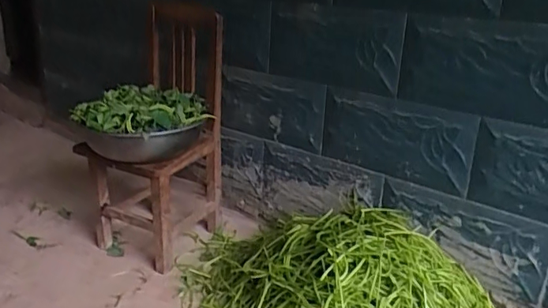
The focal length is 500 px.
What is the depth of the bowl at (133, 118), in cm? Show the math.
Endpoints: (69, 116), (214, 116)
Real size ~ 38.2 cm
Size in the image = 214 - 69 = 145 px
Depth = focal length * real size / size in the image = 500 * 38.2 / 145 = 131.7 cm
